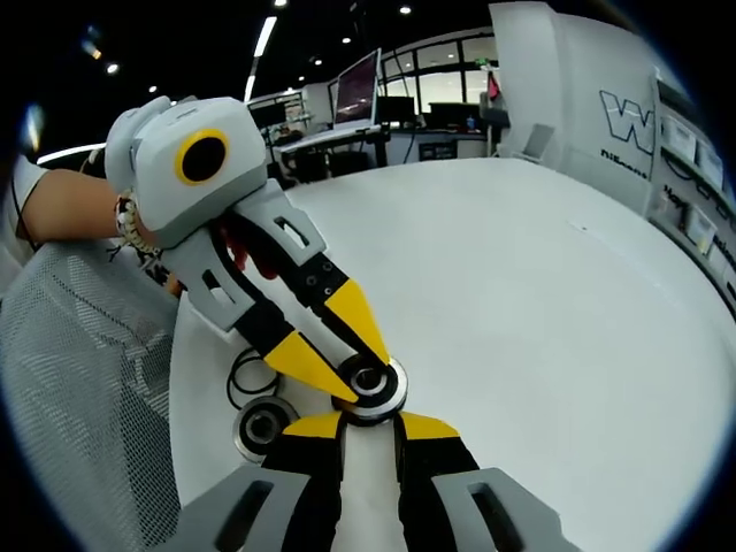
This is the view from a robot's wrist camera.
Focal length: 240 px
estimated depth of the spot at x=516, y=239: 10.5 inches
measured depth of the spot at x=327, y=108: 163.4 inches
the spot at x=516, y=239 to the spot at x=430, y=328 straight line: 7.6 inches
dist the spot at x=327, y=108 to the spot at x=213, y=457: 230.4 inches
